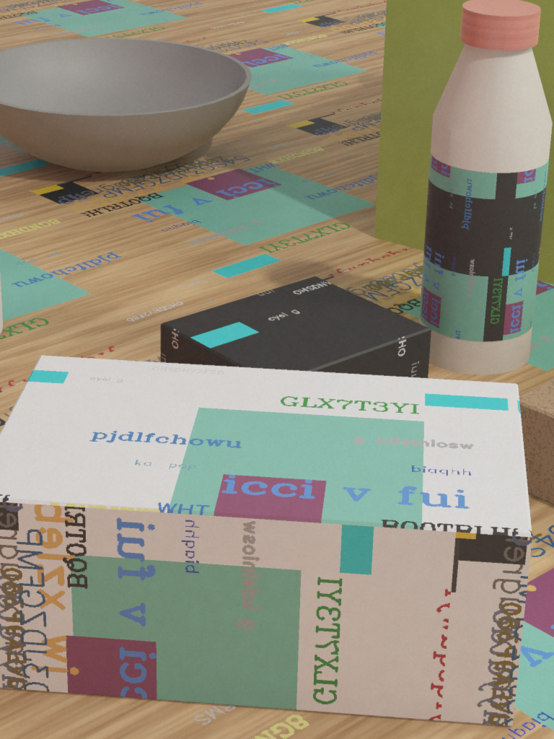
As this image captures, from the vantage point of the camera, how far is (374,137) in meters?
0.959

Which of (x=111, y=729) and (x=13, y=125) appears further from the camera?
(x=13, y=125)

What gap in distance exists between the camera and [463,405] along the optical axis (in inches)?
19.87

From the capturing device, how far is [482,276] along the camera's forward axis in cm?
65.3

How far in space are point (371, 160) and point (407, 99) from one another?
0.488 ft

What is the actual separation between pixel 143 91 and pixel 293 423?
0.518 metres

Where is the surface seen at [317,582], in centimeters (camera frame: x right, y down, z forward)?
(1.1, 5.8, 44.9)

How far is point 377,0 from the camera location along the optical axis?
1.279 metres

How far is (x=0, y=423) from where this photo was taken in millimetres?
624

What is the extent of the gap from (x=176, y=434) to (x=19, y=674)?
0.271 feet

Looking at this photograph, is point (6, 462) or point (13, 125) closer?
point (6, 462)

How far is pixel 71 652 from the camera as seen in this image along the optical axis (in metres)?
0.466

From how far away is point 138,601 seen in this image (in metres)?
0.457

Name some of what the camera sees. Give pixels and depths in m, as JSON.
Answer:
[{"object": "box", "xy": [265, 539], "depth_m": 0.444}]

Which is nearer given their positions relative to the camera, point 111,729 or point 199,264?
point 111,729

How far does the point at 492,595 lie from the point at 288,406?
0.093 m

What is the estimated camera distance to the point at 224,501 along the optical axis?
17.66 inches

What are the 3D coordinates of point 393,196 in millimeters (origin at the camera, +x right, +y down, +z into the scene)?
(57, -84, 796)
